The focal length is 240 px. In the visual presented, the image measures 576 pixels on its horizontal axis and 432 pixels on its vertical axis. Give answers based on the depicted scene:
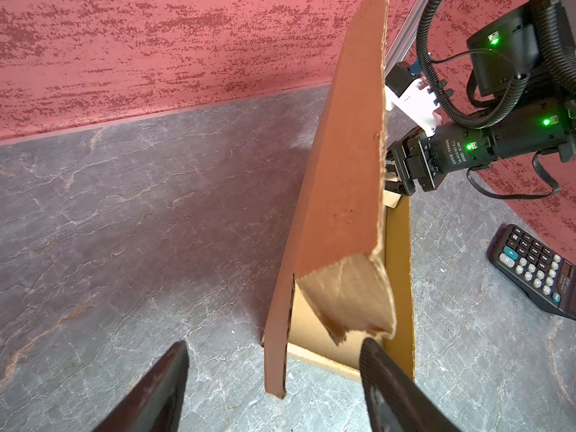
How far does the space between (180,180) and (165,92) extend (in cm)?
16.9

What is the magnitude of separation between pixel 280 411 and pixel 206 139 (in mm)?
376

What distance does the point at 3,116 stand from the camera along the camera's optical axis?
31.2cm

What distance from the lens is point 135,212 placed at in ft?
1.039

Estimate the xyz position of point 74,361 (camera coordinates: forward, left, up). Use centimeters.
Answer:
(23.1, 21.4, -13.6)

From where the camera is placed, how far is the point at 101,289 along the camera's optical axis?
0.266 m

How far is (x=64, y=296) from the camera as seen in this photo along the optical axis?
0.253 m

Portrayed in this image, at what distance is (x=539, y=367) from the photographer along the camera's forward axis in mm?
377

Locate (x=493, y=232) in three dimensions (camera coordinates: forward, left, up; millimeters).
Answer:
(492, -393, -29)

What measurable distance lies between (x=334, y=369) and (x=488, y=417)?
0.688 ft

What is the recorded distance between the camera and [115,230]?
0.982 ft

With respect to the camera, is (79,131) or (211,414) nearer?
(211,414)

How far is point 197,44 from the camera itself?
377 mm

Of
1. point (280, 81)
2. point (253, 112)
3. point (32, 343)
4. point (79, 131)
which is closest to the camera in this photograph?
point (32, 343)

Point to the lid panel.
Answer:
[342, 168]

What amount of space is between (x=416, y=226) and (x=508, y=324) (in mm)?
187

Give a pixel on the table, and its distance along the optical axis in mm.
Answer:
(478,324), 383 mm

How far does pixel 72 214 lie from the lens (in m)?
0.294

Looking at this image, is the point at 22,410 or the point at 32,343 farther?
the point at 32,343
